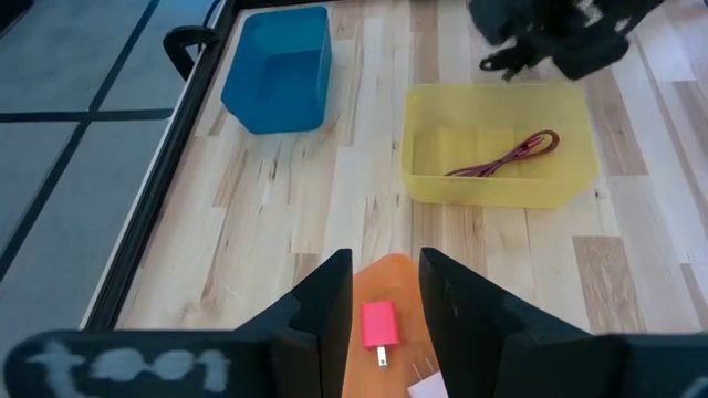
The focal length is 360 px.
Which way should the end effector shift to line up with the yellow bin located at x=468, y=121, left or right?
Right.

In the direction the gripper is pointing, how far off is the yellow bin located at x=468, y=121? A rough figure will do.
~35 centimetres.

